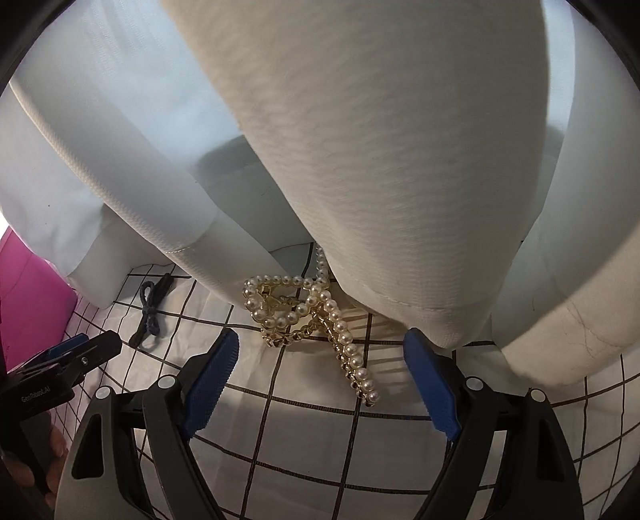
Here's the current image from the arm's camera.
How far back from the lens is the spot at pixel (516, 390)? Answer in millimetres. Just the number.
Answer:
78
What's the extra depth of the spot at pixel (123, 377) beyond the spot at pixel (515, 391)? Answer in millimetres. Just the number.
Answer:
69
Work out how far the spot at pixel (293, 419) is from the camera's viewpoint. Answer in millimetres. Just the number.
Answer:
104
Tell me the distance from the viewpoint to the spot at pixel (488, 375). Answer in millimetres. Just the number.
Answer:
88
